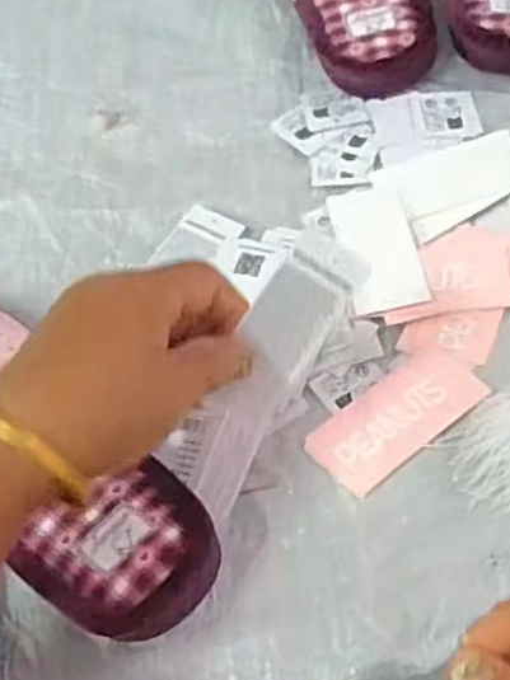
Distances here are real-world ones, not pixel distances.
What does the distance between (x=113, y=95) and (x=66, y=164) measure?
2.51 inches

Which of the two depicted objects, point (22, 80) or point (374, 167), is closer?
point (374, 167)

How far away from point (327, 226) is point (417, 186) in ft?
0.204

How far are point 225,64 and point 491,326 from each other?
0.278 meters

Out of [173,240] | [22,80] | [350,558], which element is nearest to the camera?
[350,558]

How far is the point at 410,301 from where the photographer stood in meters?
0.490

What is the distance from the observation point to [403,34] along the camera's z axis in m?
0.583

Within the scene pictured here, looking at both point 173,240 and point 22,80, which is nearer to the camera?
point 173,240

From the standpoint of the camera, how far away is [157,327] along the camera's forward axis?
0.347 meters

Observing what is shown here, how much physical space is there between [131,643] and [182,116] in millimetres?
357

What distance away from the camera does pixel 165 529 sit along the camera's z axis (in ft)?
1.315

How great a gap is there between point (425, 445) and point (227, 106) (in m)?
0.290

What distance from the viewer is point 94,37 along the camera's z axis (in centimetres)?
64.4

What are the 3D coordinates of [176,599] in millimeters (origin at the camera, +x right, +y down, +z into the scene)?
(-37, 121, 383)

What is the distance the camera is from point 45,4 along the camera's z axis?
0.660 metres

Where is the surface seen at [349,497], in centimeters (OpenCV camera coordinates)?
(4.9, 8.3, 42.8)

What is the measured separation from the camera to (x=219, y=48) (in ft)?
2.076

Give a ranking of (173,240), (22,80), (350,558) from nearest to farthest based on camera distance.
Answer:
(350,558), (173,240), (22,80)

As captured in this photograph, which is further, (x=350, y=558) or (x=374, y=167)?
(x=374, y=167)

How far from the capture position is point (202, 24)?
646 millimetres

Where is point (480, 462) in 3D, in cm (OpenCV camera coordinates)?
(11.6, 6.3, 41.8)

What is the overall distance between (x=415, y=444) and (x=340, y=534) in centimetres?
6.4

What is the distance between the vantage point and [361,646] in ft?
1.250
